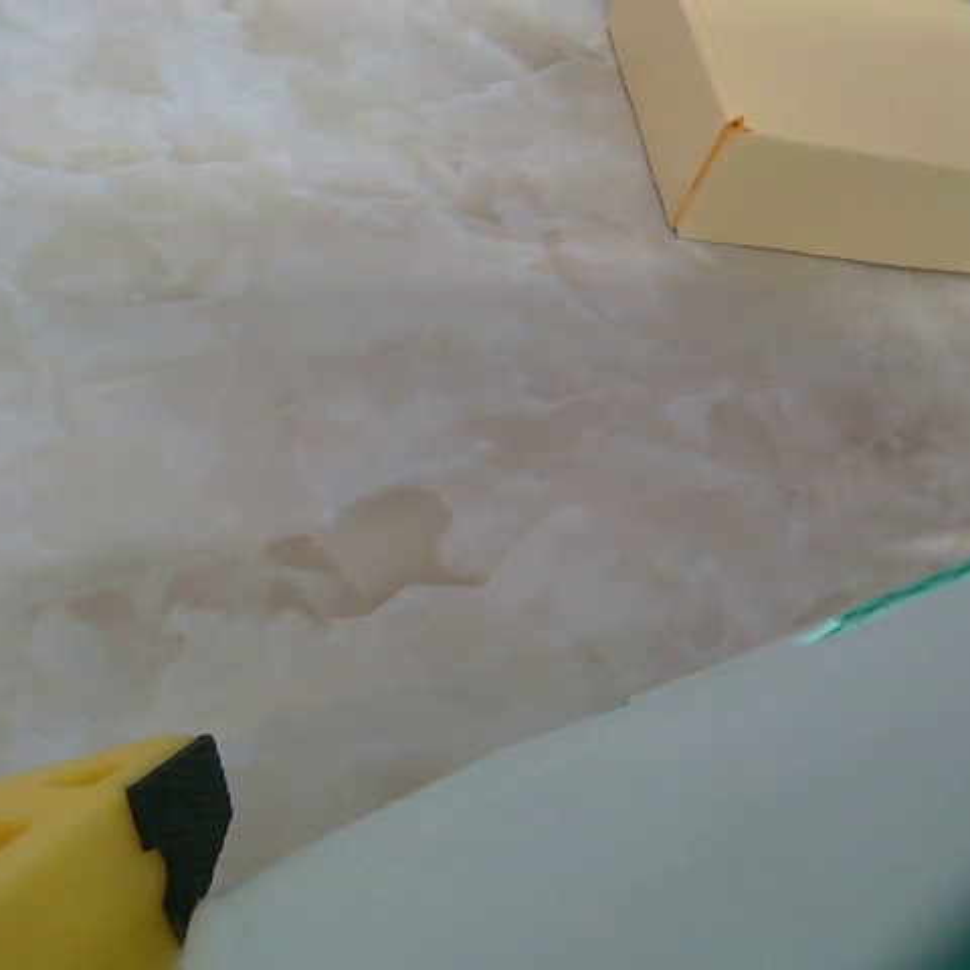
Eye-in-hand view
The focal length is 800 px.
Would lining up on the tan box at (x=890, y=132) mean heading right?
Yes
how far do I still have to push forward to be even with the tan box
19.8 cm
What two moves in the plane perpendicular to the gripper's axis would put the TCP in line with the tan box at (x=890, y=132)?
Right: 9.7 cm, up: 6.5 cm
